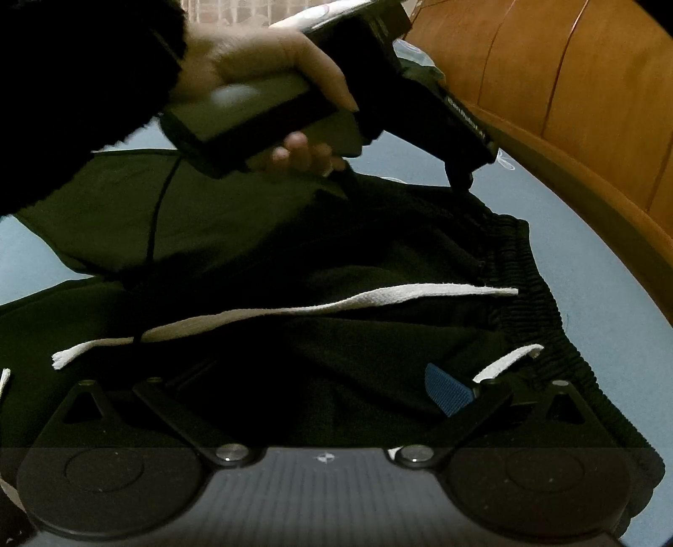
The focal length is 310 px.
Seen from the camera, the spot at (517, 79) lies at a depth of 42.0 cm.
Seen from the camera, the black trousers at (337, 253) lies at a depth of 19.7 cm.
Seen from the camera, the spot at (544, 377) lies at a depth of 11.8 cm.
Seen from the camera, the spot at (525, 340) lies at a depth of 13.9 cm.
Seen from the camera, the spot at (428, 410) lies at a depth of 11.0 cm.
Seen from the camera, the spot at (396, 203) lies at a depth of 24.7 cm.
